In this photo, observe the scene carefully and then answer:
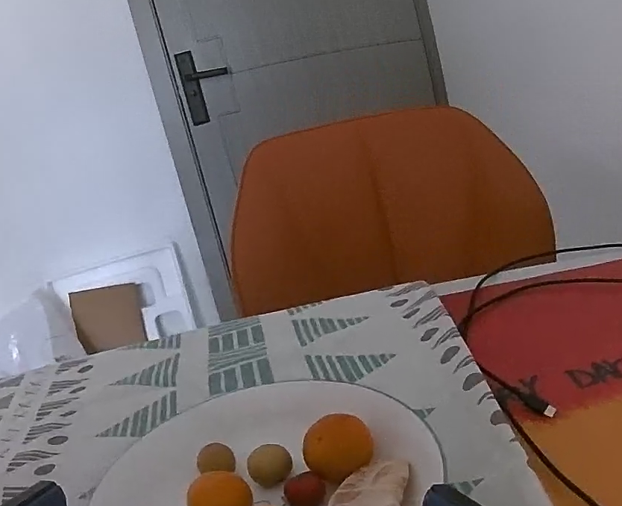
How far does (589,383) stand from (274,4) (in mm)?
1521

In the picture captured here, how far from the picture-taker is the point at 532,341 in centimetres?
44.6

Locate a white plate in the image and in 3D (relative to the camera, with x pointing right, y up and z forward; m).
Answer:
[404, 428], at (0.056, -0.100, 0.309)

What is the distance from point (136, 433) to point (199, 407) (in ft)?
0.271

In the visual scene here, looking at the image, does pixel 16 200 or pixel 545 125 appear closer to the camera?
pixel 545 125

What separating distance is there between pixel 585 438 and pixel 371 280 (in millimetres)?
515

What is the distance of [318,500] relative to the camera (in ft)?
0.960

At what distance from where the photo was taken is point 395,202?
837 millimetres

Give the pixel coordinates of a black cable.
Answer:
(534,403)

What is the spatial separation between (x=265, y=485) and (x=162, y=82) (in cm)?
151.3

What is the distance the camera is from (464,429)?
33.4 centimetres

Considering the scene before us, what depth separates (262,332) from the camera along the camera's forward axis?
54.4 centimetres

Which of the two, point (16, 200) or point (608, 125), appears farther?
point (16, 200)

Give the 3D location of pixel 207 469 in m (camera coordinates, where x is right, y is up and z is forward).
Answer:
(-0.064, -0.136, 0.329)

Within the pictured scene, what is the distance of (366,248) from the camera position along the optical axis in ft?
2.700

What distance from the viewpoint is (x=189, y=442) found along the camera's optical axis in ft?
1.148

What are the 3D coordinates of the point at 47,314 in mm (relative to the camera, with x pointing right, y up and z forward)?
(-822, -174, 1601)

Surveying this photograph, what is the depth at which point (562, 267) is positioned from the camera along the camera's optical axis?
22.54 inches

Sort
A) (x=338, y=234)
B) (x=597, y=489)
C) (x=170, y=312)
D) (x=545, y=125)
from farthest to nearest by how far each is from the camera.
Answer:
(x=170, y=312) > (x=545, y=125) > (x=338, y=234) > (x=597, y=489)
